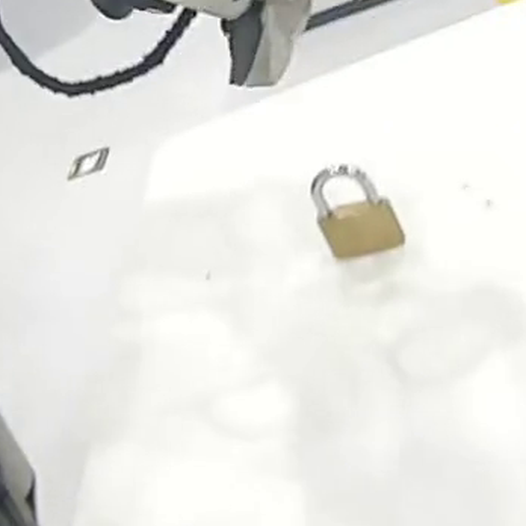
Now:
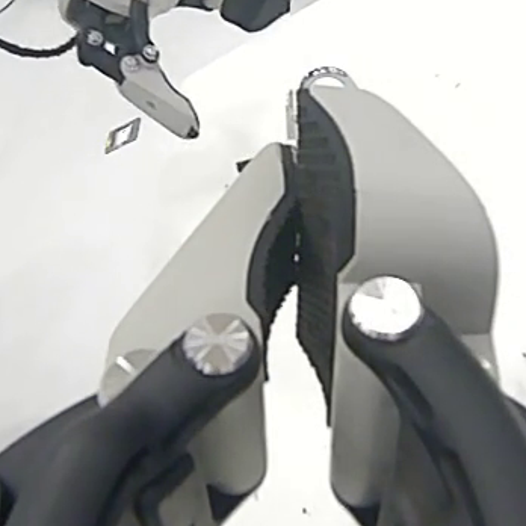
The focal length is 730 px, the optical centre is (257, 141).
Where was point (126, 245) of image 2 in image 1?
[79, 281]
